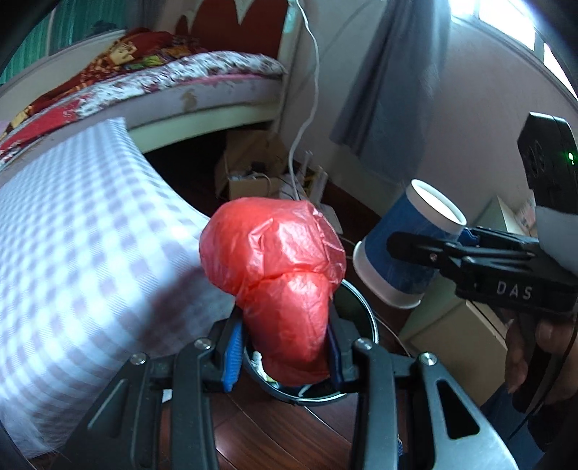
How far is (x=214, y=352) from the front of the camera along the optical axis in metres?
0.075

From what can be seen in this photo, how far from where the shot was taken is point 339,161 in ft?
2.820

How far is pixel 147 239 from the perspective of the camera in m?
0.153

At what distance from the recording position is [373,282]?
15.9 centimetres

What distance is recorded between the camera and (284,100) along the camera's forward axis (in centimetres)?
84.7

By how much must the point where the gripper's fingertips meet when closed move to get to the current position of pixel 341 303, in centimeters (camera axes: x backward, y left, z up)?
(-29.0, -11.8, -7.7)

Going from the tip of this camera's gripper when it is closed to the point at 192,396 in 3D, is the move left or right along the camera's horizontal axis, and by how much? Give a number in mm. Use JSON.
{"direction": "left", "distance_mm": 26}

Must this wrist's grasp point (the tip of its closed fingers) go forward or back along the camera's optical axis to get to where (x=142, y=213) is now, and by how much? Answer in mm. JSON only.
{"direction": "forward", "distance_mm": 39}

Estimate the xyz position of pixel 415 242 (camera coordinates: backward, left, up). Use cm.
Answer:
(-12.1, -8.4, 0.3)

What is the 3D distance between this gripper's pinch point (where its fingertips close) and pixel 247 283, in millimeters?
44

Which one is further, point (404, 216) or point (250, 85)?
point (250, 85)

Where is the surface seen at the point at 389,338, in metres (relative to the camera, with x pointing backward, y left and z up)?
(-0.588, -0.331, -0.283)

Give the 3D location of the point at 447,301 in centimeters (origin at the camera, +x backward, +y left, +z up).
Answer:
(-42.5, -40.9, -13.4)

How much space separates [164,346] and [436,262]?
0.803 ft

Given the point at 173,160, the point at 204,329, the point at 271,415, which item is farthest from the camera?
the point at 173,160

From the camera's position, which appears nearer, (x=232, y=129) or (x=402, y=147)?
(x=402, y=147)

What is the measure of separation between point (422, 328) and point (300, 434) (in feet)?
1.384

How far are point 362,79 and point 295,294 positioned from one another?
0.661 metres

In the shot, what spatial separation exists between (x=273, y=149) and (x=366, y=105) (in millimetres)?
486

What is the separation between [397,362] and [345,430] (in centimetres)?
54.6

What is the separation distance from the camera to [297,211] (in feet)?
0.387

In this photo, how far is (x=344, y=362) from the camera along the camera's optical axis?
0.229ft

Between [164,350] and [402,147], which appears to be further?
[402,147]

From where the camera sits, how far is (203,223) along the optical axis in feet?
0.630

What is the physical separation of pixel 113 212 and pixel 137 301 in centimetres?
10.0

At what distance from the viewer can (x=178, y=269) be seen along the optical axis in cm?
15.1

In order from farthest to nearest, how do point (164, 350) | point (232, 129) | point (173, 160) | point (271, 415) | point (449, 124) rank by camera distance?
point (173, 160)
point (232, 129)
point (449, 124)
point (271, 415)
point (164, 350)
